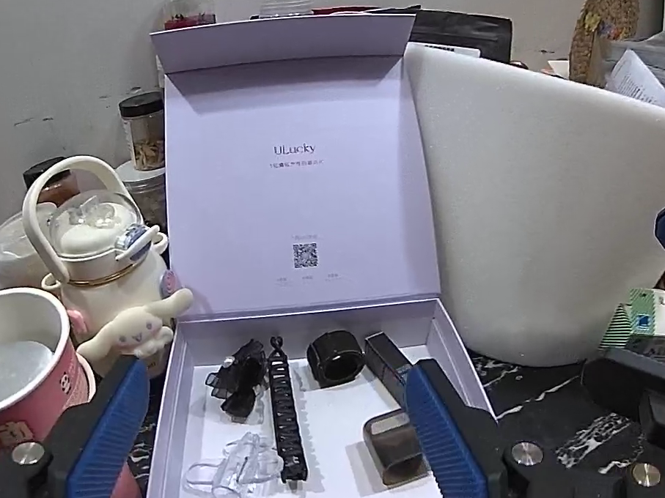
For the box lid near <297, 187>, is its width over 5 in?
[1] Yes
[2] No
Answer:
[1] Yes
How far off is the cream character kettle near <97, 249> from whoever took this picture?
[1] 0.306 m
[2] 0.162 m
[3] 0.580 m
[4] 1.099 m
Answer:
[1] 0.306 m
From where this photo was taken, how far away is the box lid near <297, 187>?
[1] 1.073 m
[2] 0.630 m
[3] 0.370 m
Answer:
[3] 0.370 m
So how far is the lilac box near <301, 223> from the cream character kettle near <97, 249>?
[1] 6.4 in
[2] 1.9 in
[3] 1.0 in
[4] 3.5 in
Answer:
[1] 6.4 in
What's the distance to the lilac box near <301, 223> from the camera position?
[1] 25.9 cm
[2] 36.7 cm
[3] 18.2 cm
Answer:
[2] 36.7 cm
